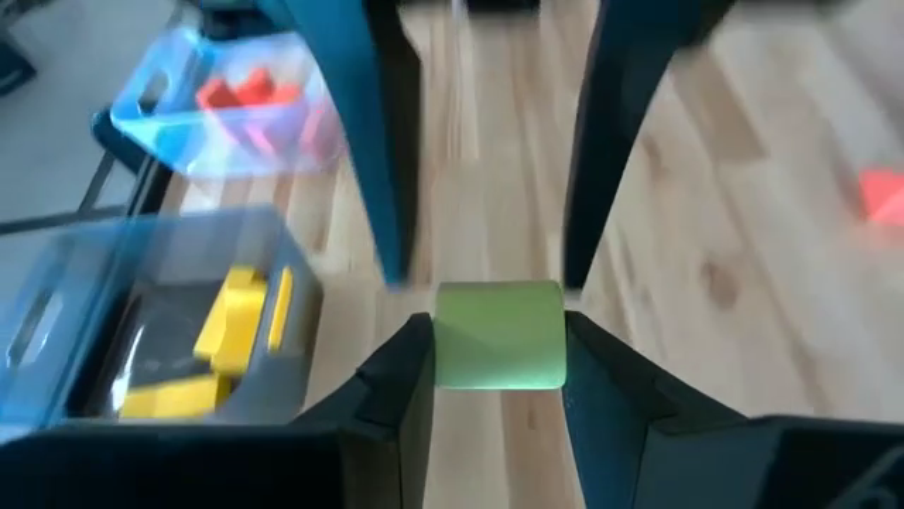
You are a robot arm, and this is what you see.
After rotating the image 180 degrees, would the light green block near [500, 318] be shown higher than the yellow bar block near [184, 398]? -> no
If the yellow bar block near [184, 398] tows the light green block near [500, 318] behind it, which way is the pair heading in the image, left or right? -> left
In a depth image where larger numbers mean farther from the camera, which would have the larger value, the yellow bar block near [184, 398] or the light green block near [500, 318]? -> the yellow bar block
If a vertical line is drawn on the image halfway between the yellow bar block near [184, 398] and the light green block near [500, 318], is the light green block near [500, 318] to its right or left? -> right
